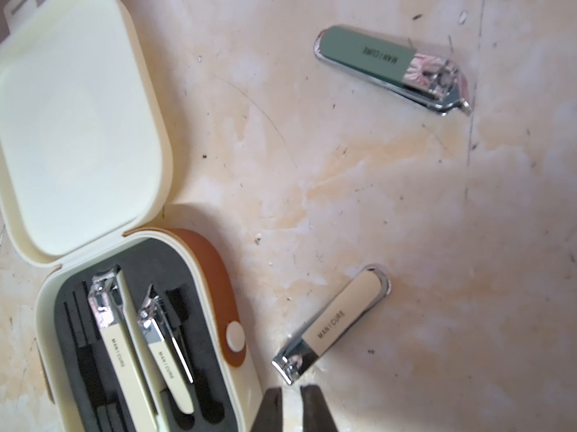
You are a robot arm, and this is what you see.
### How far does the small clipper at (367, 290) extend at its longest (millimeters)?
Around 61 millimeters long.

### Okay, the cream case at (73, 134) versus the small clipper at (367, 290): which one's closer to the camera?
The small clipper is nearer the lens.

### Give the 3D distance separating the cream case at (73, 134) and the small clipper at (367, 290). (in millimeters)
Somewhere around 169 millimeters.

